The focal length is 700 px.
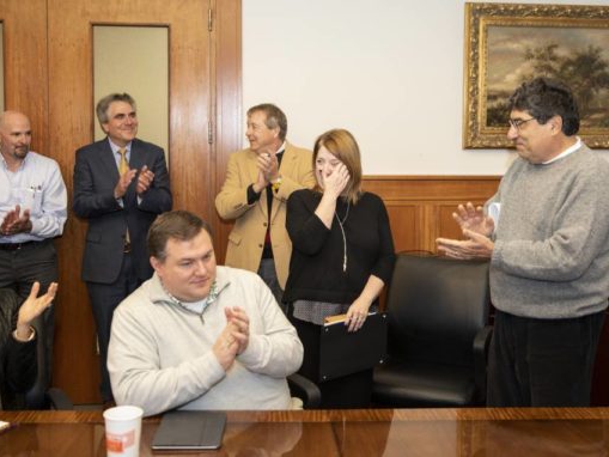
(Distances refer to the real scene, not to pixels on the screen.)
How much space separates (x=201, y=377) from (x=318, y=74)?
2.76 metres

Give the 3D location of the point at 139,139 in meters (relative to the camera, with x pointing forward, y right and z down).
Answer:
(4.13, -0.97, -0.52)

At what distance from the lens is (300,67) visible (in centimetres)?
426

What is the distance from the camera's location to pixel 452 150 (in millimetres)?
4415

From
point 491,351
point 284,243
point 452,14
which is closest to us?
point 491,351

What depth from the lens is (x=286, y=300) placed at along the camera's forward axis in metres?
2.91

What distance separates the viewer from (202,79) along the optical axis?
424 cm

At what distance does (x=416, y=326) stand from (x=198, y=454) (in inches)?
79.4

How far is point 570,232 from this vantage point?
2284mm

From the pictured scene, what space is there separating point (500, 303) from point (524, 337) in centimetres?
14

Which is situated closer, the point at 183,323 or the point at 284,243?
the point at 183,323

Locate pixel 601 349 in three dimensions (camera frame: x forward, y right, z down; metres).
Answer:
(3.63, 1.52, 0.62)

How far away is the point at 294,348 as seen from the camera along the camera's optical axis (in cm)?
217

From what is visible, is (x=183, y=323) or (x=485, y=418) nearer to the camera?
(x=485, y=418)

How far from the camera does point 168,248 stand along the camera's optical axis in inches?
82.8

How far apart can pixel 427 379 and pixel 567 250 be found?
103cm

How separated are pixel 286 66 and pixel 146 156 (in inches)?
39.9

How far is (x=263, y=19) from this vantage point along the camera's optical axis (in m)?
4.21

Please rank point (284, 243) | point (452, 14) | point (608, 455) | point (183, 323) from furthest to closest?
point (452, 14) > point (284, 243) > point (183, 323) > point (608, 455)

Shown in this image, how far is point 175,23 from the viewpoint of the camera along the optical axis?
13.8 ft

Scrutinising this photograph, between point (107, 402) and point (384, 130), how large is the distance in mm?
2324

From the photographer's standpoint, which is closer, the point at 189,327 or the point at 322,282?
the point at 189,327

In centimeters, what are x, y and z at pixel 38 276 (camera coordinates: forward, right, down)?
(373, -141, 26)
